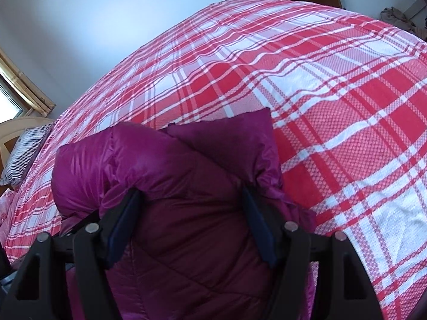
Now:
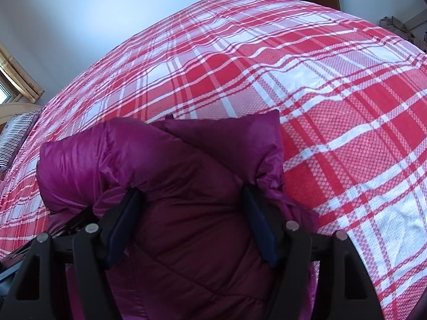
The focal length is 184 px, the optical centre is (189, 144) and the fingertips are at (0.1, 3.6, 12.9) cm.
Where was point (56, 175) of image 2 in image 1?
[65, 179]
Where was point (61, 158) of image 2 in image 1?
[69, 161]
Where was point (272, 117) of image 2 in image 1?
[264, 114]
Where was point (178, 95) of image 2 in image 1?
[184, 105]
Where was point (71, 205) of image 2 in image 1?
[80, 209]
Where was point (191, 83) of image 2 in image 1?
[195, 94]
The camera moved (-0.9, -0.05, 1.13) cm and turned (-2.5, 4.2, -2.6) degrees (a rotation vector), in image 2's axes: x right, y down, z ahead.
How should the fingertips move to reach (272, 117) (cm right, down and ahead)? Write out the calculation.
Match in image 1: (264, 114)
Lens distortion: small
With the camera's turn undone = (264, 114) rotated by (2.5, -4.2, 2.6) degrees = (251, 110)
Shift in x = 251 − 272 = -21 px
Pixels from centre = 251 − 189 = 62 px
Depth = (focal length × move right − pixels from centre × move ahead) / shift = (184 × (-0.9) − 62 × 1.13) / (-21) = (-165.6 − 70.06) / (-21) = -235.66 / (-21) = 11.2 cm
Right of the camera ≈ 5.5 cm
Down from the camera ≈ -1.7 cm
From the fingertips = (right, down, depth) − fingertips = (5.5, -1.7, 11.2) − (0.1, 3.6, 12.9) = (5.4, -5.3, -1.7) cm
Would closing now pinch that exact spot? no
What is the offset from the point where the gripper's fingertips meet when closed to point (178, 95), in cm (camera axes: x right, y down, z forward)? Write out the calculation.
Match in image 1: (184, 105)
Lens distortion: small
With the camera's turn undone = (184, 105) rotated by (2.5, -4.2, 2.6) degrees = (172, 96)
Shift in x = 172 − 178 = -6 px, too small to triangulate
Depth by eye ≈ 24.5 cm
Right of the camera = (x − centre x) × depth / focal length = (178 − 189) × 24.5 / 184 = -1.5 cm
Down from the camera = (y − centre y) × depth / focal length = (95 − 144) × 24.5 / 184 = -6.5 cm
From the fingertips = (right, down, depth) − fingertips = (-1.5, -6.5, 24.5) − (0.1, 3.6, 12.9) = (-1.6, -10.1, 11.6) cm
Would closing now pinch that exact spot? no
